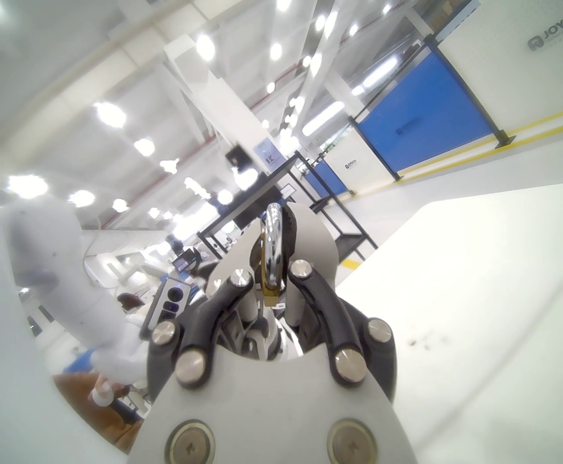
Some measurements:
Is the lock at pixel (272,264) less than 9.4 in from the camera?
Yes.
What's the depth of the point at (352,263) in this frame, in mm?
2117 mm.
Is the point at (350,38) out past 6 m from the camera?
No.
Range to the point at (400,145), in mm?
2771 mm.
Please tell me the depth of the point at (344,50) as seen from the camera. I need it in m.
4.462 m.
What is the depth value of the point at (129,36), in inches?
88.6 in.
